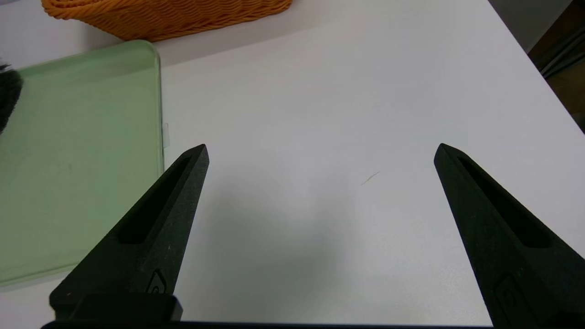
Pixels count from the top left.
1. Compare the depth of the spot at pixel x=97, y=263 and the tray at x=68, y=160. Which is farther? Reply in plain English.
Measured from the camera, the farther of the spot at pixel x=97, y=263 and the tray at x=68, y=160 is the tray at x=68, y=160.
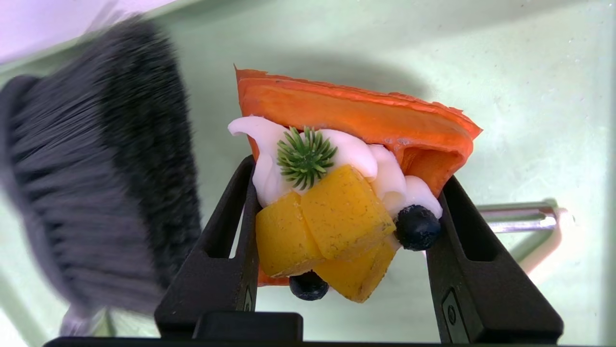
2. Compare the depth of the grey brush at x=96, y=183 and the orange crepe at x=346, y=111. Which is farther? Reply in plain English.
Measured from the camera, the farther of the grey brush at x=96, y=183 and the orange crepe at x=346, y=111 is the grey brush.
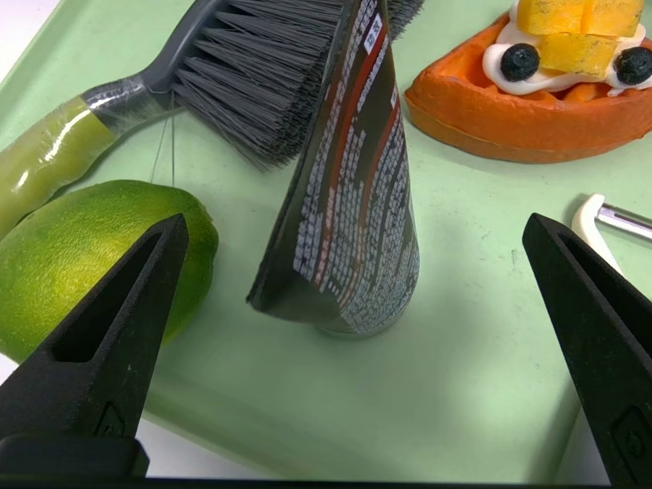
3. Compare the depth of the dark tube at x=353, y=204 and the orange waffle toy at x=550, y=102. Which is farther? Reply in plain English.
Measured from the camera, the farther of the dark tube at x=353, y=204 and the orange waffle toy at x=550, y=102 is the orange waffle toy.
